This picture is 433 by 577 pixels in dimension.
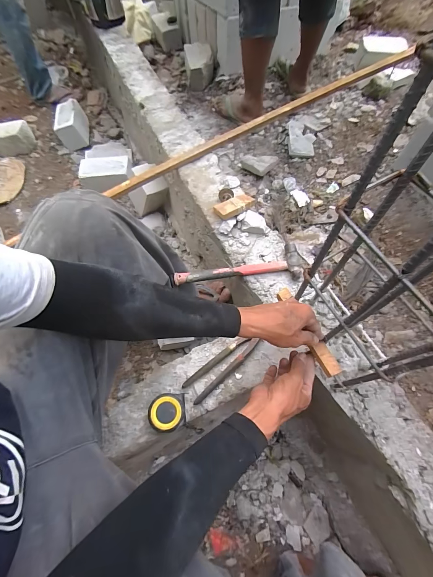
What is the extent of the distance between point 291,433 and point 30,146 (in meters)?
1.493

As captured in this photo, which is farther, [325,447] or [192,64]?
[192,64]

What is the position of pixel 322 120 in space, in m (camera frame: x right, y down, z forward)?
(0.416, -0.659, 1.042)

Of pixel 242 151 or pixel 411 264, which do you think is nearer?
pixel 411 264

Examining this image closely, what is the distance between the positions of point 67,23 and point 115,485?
203.5 centimetres

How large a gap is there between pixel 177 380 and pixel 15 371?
297mm

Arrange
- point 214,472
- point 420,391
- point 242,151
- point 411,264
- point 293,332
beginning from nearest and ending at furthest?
point 411,264, point 214,472, point 293,332, point 420,391, point 242,151

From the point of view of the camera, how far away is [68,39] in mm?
1400

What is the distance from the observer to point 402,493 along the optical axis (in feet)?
1.553

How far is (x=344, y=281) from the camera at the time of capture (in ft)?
2.697

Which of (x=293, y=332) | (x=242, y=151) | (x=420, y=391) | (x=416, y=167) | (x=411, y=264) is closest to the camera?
(x=411, y=264)

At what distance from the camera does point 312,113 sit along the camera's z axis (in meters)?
1.067

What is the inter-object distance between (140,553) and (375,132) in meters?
1.336

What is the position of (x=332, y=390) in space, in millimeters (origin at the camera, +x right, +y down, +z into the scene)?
(239, 209, 549)

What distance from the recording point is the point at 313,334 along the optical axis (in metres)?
0.445

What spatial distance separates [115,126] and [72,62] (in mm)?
516

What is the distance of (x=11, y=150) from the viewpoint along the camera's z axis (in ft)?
3.687

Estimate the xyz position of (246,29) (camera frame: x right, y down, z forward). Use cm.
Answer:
(8.7, -76.1, 78.1)

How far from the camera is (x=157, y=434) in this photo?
1.728ft

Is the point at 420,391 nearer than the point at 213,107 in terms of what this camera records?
Yes

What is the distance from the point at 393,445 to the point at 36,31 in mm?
2294

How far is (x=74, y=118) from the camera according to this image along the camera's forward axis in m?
1.122

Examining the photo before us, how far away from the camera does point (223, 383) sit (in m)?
0.556
